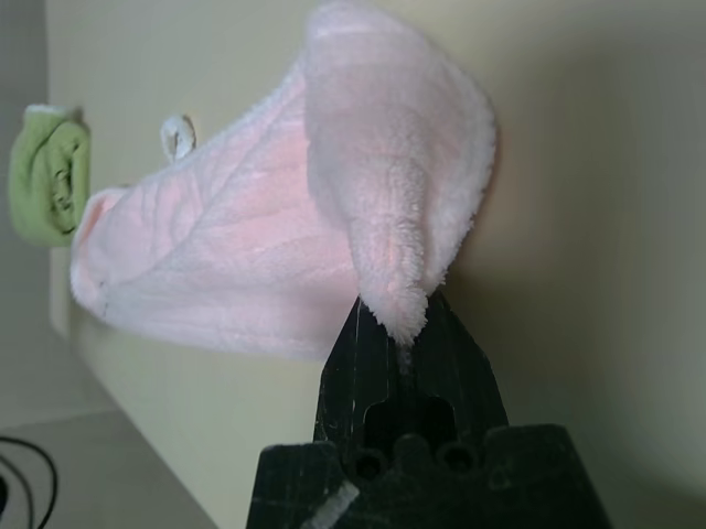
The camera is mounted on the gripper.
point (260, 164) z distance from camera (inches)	6.9
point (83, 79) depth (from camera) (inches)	17.7
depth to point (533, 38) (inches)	4.5
